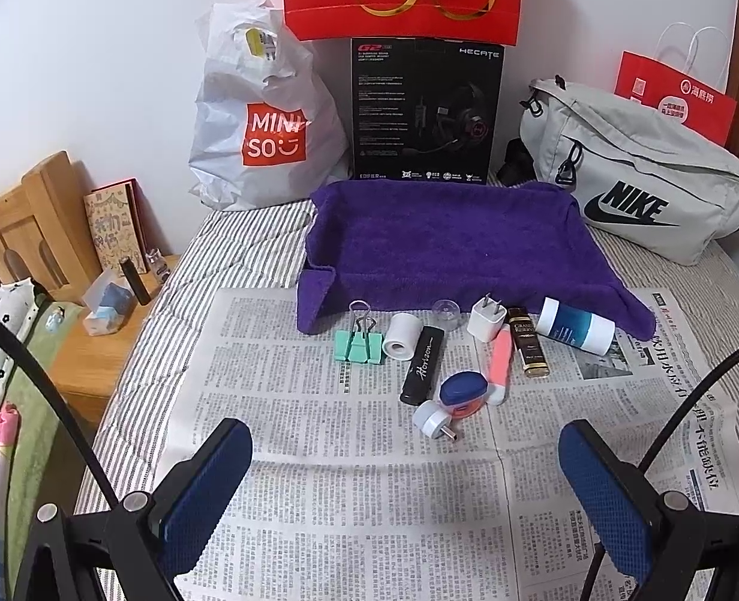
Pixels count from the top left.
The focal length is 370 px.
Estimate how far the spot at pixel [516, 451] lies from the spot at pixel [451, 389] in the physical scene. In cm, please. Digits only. 7.0
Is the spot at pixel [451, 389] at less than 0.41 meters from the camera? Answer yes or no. Yes
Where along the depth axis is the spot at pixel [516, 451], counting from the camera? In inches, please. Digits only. 9.5
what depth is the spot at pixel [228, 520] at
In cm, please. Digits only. 21.5
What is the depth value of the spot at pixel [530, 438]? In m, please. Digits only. 0.249
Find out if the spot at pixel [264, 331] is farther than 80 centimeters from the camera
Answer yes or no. No
